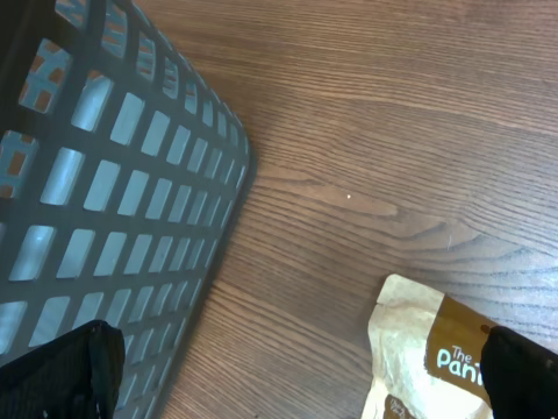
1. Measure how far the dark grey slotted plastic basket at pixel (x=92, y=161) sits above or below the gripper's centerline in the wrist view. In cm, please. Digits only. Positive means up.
1.6
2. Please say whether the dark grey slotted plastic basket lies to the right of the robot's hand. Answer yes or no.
No.
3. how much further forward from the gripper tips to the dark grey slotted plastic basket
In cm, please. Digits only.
9.7
